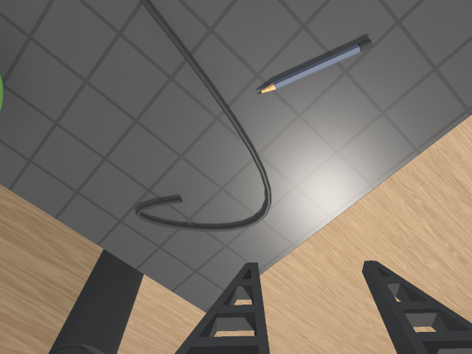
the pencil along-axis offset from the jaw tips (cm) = 20
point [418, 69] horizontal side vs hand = right
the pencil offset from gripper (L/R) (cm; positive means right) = 5
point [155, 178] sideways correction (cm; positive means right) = -11
